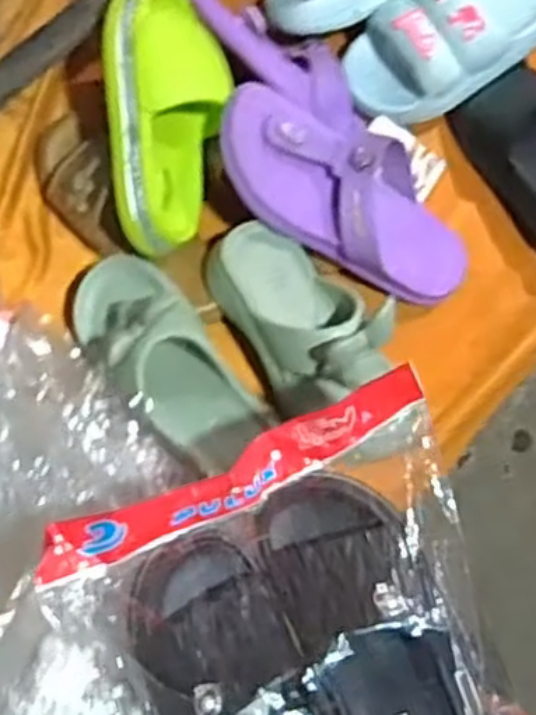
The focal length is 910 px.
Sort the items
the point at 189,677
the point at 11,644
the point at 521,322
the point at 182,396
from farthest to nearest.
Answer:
the point at 521,322 > the point at 182,396 > the point at 11,644 > the point at 189,677

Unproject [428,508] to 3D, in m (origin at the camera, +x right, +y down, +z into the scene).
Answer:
(0.113, 0.107, 0.634)

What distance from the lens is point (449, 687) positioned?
1.960 ft

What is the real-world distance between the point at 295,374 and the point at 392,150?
21.9 centimetres

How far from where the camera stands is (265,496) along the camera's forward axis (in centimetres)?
65.2

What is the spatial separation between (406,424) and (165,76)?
0.371 m

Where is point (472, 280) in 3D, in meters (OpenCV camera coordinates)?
(0.194, -0.071, 0.882)

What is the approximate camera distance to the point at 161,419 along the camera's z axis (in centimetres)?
78.0

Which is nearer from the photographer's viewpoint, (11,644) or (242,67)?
(11,644)

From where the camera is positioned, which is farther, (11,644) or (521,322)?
(521,322)

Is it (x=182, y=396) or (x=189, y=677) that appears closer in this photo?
(x=189, y=677)

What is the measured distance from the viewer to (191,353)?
0.779 meters

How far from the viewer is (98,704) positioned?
27.03 inches

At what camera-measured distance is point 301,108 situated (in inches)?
33.10

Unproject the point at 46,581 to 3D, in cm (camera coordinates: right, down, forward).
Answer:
(-15.4, 15.6, 61.8)

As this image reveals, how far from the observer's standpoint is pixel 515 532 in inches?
58.04

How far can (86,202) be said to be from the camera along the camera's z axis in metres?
0.837

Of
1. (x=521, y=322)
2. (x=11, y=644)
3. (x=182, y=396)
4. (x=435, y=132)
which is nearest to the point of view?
(x=11, y=644)

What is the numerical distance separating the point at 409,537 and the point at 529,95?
1.659 feet

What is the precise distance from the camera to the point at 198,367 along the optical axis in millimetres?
782

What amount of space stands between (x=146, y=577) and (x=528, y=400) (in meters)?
1.022

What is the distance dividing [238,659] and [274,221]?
15.73 inches

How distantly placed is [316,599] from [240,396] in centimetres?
23.1
